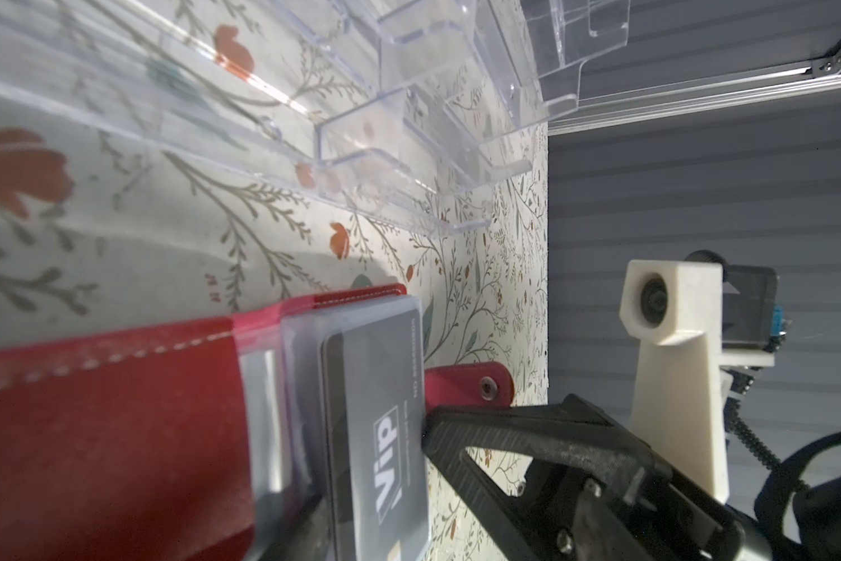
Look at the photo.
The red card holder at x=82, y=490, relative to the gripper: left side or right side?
left
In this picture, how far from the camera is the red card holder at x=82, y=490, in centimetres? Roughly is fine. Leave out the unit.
6
